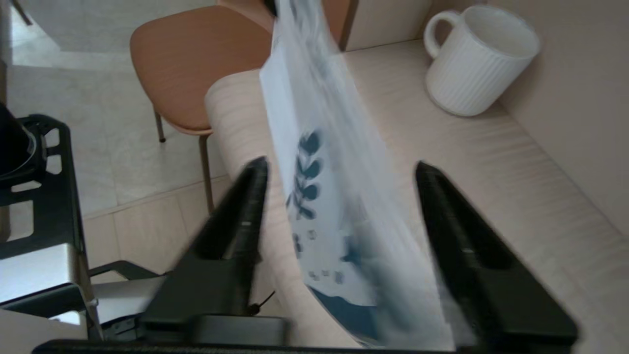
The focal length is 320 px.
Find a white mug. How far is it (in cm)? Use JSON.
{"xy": [490, 48], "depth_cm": 31.8}
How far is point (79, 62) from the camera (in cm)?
134.8
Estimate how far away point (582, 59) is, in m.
0.326
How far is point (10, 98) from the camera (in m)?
1.212
